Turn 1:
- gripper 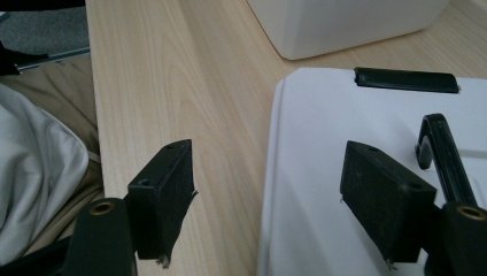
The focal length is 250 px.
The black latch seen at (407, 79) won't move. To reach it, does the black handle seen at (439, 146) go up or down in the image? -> up
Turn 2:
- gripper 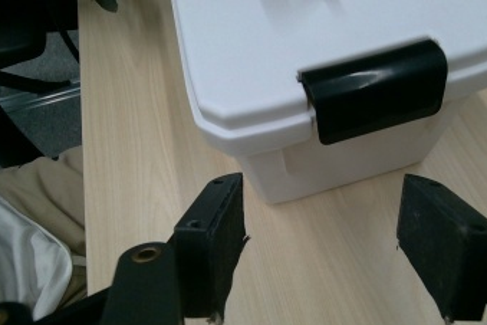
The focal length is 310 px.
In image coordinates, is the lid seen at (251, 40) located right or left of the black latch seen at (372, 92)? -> left
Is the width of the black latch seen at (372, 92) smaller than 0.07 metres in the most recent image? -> yes
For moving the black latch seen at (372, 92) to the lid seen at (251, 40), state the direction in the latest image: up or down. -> up
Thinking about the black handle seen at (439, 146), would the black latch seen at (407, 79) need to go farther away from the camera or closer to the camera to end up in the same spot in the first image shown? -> closer
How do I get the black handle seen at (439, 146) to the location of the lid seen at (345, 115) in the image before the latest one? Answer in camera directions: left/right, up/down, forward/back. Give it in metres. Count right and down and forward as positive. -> (-0.013, -0.018, +0.064)
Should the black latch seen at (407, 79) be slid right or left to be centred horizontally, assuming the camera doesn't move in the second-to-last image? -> left
